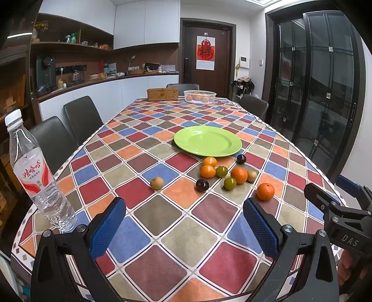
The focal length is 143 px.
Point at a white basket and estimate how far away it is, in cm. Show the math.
Position in the image: (200, 96)
Opposite edges: (183, 96), (215, 98)
Span in the image = √((215 - 183)² + (98 - 96)²) = 32 px
Actual span ≈ 24.2 cm
Depth = focal length × actual span / span in the image = 143 × 24.2 / 32 = 108.1 cm
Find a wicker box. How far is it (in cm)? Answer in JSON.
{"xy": [162, 94], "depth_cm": 106.5}
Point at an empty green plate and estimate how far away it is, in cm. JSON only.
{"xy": [207, 140], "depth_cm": 47.4}
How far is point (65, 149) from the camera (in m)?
0.644
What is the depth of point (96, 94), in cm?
121.0
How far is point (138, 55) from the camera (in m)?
1.820
